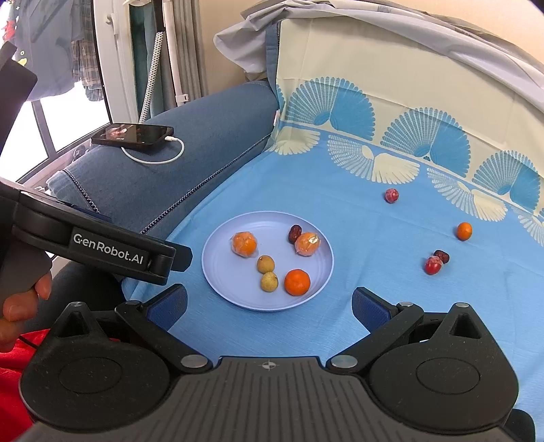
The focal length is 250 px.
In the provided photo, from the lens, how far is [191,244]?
16.23 inches

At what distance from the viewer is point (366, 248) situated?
41.3cm

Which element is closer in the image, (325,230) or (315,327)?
(315,327)

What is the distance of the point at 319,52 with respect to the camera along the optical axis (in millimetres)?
579

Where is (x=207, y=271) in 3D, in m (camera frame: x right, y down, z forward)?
(-0.089, 0.061, 0.352)

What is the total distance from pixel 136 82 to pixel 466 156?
1.176 metres

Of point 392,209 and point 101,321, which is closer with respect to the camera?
point 101,321

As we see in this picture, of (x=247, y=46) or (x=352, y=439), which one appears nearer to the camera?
(x=352, y=439)

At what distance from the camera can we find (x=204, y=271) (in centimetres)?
34.2

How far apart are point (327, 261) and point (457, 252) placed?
0.276m

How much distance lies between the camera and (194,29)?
799mm

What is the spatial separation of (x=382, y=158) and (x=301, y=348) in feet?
1.803

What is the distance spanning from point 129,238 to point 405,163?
690 millimetres

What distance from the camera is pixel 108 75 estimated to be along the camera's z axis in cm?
78.5

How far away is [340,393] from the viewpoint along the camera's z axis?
45 millimetres

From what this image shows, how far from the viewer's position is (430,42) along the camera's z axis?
0.416 metres

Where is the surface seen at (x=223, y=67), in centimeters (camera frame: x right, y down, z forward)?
(-20.3, -69.4, 92.8)

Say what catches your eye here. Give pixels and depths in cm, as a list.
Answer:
- black phone [133, 133]: 37.8 cm
- light purple plate [231, 296]: 33.9 cm
- wrapped red fruit [392, 196]: 49.1 cm
- dark date [294, 234]: 41.0 cm
